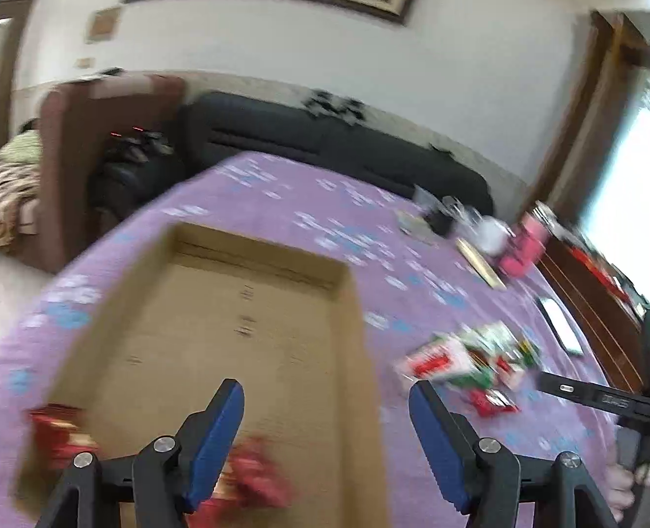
### Between the shallow cardboard tray at <350, 339> and point <427, 266>, how far is it?
275 millimetres

### Please tell me the depth of the shallow cardboard tray at <350, 339> as seen from the camera.
257 millimetres

### Tell me the distance from the viewpoint to point <291, 452>.
169 millimetres

### Please compute the straight-line distance between point <556, 387> and point <443, 333>.
160 millimetres

